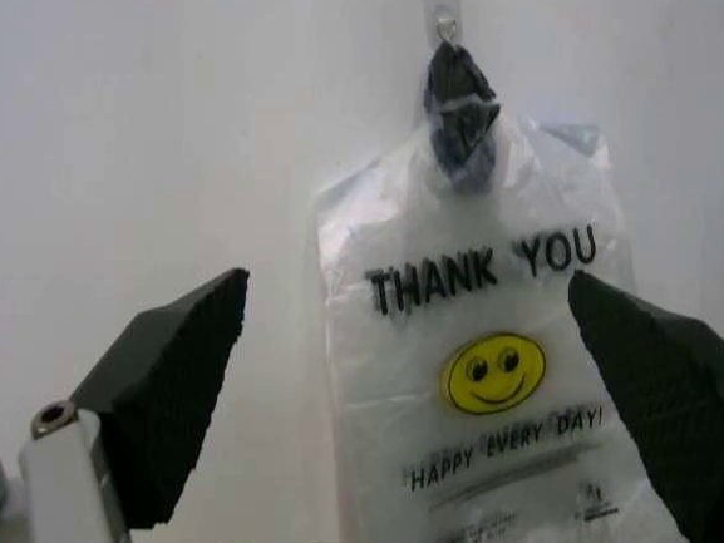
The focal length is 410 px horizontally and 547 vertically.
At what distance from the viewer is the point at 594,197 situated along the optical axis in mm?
426

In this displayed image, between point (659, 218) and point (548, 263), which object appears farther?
point (659, 218)

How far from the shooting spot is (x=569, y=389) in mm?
420

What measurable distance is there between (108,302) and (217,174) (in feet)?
0.416

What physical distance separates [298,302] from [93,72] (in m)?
0.226

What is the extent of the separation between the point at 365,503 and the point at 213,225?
24.3 cm

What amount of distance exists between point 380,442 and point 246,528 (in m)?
0.158

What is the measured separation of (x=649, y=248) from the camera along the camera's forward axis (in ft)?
1.749

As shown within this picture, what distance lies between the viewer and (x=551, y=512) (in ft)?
1.348

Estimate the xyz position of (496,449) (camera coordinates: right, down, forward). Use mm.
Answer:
(139, 138, 414)

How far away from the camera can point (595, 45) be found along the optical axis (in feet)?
1.566

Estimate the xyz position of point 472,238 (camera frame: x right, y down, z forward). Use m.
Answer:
(0.113, -0.025, 0.411)

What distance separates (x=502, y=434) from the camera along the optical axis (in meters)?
0.416

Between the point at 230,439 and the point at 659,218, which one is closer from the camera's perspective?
the point at 230,439

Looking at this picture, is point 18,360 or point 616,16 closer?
point 18,360

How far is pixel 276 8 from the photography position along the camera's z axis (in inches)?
14.82

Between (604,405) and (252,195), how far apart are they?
39.4 cm

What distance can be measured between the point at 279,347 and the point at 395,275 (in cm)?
12.8

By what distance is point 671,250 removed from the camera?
1.789 feet

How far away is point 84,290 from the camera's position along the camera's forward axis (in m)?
0.355

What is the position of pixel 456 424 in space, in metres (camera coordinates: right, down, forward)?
(0.096, 0.117, 0.409)
